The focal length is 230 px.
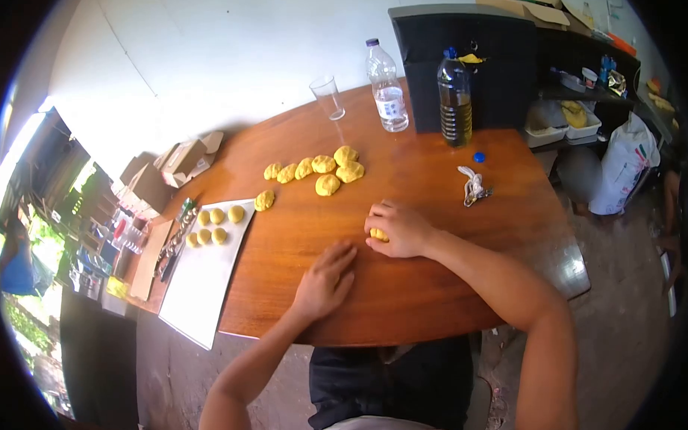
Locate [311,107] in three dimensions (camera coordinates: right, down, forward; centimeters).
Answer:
(-13.5, -44.7, 88.1)

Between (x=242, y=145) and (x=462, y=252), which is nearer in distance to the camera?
(x=462, y=252)

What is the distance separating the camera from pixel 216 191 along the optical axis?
82.1 centimetres

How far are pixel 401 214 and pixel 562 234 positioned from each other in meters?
0.358

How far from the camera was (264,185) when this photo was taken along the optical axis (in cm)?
70.5

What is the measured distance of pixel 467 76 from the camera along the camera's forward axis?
371mm

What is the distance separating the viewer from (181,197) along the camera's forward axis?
37.03 inches

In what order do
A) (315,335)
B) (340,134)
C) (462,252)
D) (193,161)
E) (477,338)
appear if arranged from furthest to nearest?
(193,161)
(340,134)
(477,338)
(315,335)
(462,252)

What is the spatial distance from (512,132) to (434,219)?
39.7 cm

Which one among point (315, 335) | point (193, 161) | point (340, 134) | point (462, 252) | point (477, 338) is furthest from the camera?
point (193, 161)

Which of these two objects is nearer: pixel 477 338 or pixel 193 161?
pixel 477 338

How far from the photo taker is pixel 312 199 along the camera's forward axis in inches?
22.47

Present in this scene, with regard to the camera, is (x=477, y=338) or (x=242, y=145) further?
(x=242, y=145)

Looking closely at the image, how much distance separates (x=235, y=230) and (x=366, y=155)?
42.3 cm

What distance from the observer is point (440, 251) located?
0.352 m

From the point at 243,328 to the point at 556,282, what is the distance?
614mm

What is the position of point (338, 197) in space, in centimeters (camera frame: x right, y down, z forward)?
(-1.4, -4.3, 54.9)

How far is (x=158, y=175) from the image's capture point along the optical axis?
953mm

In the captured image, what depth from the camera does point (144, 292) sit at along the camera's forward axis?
610 millimetres

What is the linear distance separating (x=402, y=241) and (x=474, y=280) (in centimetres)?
13.9

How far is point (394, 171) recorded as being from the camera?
52.9cm

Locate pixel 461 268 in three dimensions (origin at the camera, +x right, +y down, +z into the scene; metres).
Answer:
(0.189, 0.087, 0.329)

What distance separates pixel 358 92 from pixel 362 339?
0.837 meters
